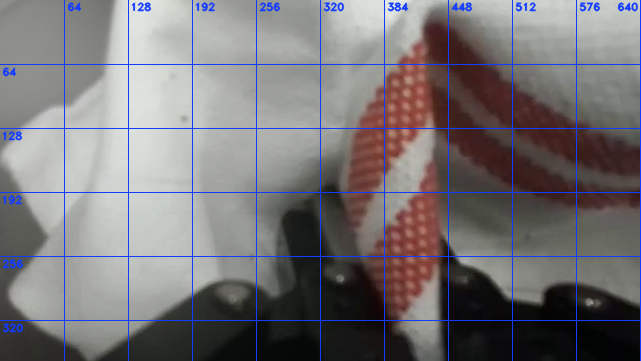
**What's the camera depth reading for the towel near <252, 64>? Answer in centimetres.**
15

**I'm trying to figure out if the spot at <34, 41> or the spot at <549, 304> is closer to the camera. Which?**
spot at <549, 304>

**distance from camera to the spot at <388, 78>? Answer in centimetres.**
14

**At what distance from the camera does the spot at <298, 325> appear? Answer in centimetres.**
12

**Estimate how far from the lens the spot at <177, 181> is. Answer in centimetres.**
15

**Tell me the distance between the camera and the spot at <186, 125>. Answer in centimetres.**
15

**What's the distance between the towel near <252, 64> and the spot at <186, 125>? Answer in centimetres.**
2

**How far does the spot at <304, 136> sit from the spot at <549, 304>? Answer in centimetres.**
5

